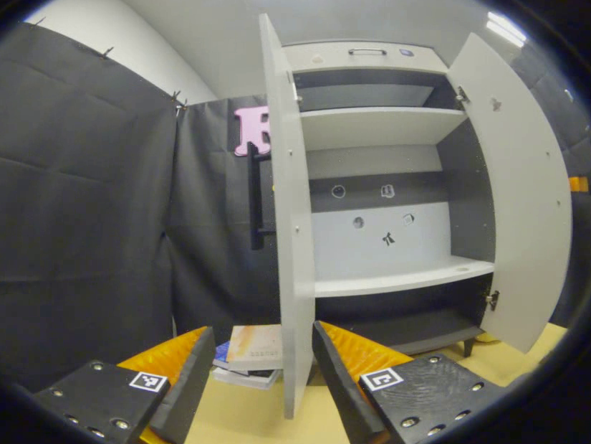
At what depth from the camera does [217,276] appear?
988mm

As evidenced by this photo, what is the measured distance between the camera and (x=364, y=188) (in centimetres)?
76.3

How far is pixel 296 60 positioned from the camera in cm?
49.6

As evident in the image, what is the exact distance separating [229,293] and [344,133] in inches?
34.83

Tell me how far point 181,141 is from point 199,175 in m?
0.279

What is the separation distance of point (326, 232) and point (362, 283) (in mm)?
279

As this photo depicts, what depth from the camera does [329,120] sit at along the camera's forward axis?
55.8cm

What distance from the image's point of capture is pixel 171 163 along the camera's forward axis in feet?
3.443

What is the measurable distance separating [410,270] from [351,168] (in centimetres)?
43.1

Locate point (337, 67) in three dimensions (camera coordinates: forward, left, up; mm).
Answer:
(490, -137, 476)

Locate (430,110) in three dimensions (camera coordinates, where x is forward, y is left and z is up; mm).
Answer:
(482, -390, 334)

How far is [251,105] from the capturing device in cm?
111.9

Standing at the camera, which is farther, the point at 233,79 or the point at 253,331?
the point at 233,79

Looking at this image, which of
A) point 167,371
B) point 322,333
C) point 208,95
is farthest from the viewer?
point 208,95

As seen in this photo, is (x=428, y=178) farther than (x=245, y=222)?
No

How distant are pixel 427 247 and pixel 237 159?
3.109ft

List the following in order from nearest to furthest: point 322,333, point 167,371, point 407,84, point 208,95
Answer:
point 167,371 → point 322,333 → point 407,84 → point 208,95

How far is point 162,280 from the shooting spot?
35.81 inches

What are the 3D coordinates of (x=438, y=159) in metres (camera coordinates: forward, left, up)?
(0.729, -0.560, 0.255)

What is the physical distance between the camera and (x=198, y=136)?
1080 millimetres

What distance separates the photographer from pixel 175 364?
0.275ft

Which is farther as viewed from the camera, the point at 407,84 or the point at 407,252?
the point at 407,252

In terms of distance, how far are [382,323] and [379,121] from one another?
0.687m
